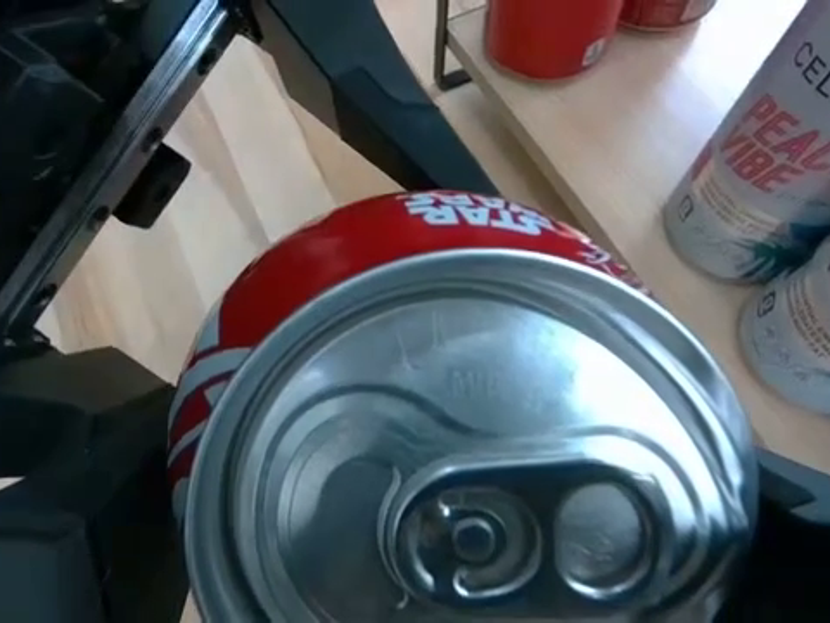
[request] Would the slim energy drink can at (808,147) be on the right or left hand side of a person looking over the camera's shoulder?
[reply] right
[request] Suppose you list the objects from nearest to farthest relative to the camera. Is the silver lid at (478,449) listed later than the red can at (547,35)?
[reply] no
[request] From the camera's viewpoint, would 'go left of the red can at (547,35)' be a good hint for finding the slim energy drink can at (808,147)?
[reply] no
[request] If a depth cutoff kept only the closer of the silver lid at (478,449) and the slim energy drink can at (808,147), would the silver lid at (478,449) be kept?
[reply] yes
